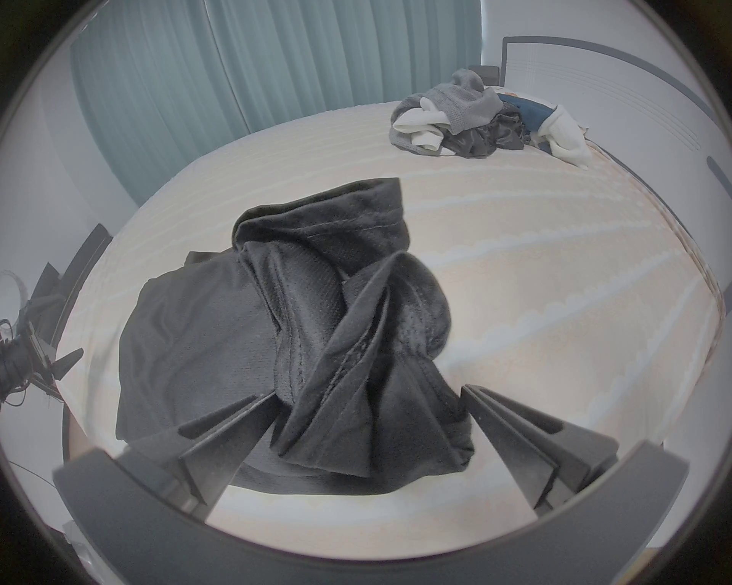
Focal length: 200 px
<question>Tell me if the spot at pixel 472,168 is beyond 10 centimetres from the camera. Return a boolean.</question>
<answer>True</answer>
<question>Tell me if the spot at pixel 329,171 is beyond 69 centimetres from the camera. Return a boolean.</question>
<answer>False</answer>
<question>Tell me if the spot at pixel 461,240 is beyond 30 centimetres from the camera. Return a boolean.</question>
<answer>False</answer>
<question>Tell me if the spot at pixel 389,170 is beyond 10 centimetres from the camera. Return a boolean.</question>
<answer>True</answer>
<question>Tell me if the spot at pixel 264,165 is beyond 90 centimetres from the camera. Return a boolean.</question>
<answer>False</answer>
<question>Tell me if the spot at pixel 404,152 is beyond 19 centimetres from the camera. Return a boolean.</question>
<answer>True</answer>
